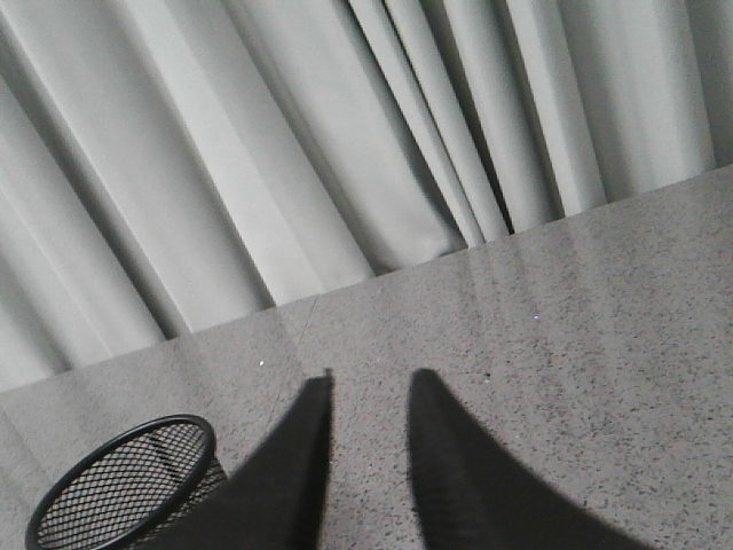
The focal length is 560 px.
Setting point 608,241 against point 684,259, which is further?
point 608,241

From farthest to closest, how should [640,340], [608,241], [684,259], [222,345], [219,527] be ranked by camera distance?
[222,345], [608,241], [684,259], [640,340], [219,527]

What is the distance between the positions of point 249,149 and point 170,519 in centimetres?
45.3

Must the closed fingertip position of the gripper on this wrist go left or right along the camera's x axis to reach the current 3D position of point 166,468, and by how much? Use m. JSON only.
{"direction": "left", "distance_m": 0.114}

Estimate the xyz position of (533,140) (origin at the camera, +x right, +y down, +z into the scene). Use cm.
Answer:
(18.4, -13.9, 64.0)

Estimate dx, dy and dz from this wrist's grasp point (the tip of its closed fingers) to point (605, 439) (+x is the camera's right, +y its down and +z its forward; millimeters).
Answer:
(131, 67, 199)

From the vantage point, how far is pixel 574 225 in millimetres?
607

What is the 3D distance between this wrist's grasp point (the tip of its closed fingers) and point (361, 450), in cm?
28.5

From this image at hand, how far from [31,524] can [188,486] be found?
12.3 centimetres

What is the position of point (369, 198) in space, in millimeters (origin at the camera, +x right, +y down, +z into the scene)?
(-2, -78, 685)

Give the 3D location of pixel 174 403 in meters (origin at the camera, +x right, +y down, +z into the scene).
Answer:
(-0.194, 0.139, 0.556)

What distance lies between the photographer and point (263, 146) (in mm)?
622

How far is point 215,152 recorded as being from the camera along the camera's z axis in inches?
25.10

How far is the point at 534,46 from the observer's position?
58.5 cm

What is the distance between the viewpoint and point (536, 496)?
0.07 m

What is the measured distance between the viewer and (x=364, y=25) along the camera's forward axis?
58.1cm

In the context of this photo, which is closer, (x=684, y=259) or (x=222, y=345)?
(x=684, y=259)

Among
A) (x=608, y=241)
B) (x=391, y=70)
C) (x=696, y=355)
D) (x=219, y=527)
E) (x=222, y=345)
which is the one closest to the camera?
(x=219, y=527)

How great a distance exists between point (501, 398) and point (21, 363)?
67.7 cm

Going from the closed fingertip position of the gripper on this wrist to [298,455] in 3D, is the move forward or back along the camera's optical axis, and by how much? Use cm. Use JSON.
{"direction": "back", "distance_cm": 2.9}

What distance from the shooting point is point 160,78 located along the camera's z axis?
0.63 meters

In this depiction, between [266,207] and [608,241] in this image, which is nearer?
[608,241]

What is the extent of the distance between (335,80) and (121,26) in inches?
9.40

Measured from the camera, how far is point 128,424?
54.9 cm

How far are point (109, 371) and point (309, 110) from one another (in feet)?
1.32

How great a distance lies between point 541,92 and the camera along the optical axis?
603 millimetres

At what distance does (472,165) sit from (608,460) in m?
0.39
